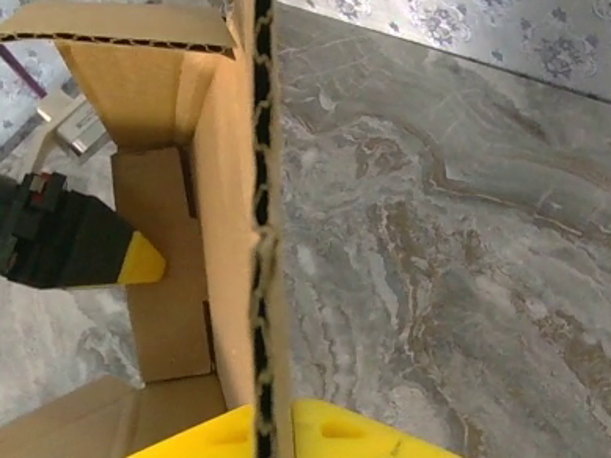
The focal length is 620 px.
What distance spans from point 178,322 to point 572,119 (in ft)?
1.20

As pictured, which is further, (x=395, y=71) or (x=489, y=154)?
(x=395, y=71)

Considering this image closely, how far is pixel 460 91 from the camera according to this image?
0.57 metres

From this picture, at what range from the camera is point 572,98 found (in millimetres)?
533

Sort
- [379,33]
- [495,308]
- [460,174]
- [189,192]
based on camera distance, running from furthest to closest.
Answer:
1. [379,33]
2. [460,174]
3. [495,308]
4. [189,192]

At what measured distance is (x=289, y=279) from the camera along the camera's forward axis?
52.7 centimetres

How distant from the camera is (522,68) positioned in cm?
55.7

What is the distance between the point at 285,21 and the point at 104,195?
0.949 ft

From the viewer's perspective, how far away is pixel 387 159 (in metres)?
0.56

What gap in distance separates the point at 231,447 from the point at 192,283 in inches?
12.97

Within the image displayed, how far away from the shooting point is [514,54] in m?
0.55

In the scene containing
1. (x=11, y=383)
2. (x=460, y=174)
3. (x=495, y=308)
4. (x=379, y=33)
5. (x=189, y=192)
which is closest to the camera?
(x=189, y=192)

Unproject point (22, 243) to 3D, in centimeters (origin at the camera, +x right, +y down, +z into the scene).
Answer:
(-16.3, 0.9, 34.6)

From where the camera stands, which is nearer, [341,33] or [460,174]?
[460,174]

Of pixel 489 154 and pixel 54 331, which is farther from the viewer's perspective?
pixel 54 331

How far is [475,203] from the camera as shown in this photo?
0.51m

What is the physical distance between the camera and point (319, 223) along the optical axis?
0.55 metres

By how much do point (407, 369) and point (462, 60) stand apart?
308mm

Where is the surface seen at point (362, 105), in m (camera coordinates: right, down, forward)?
(0.055, -0.122, 0.604)

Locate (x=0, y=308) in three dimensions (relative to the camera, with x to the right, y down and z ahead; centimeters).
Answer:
(-31.1, 8.1, 61.4)

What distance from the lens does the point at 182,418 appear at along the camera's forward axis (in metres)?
0.36

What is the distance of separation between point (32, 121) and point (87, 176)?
0.554ft

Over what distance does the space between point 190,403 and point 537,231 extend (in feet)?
0.95
